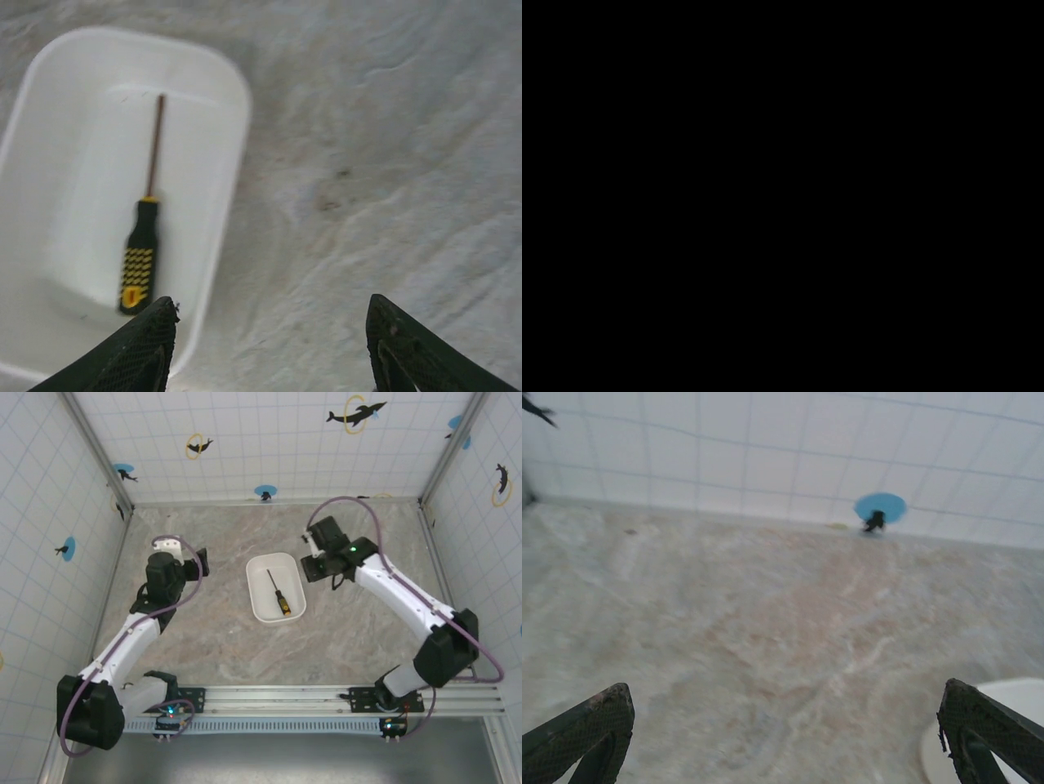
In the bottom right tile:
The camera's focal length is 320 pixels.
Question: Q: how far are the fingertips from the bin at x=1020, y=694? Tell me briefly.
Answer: The distance separating the bin at x=1020, y=694 from the fingertips is 0.309 m.

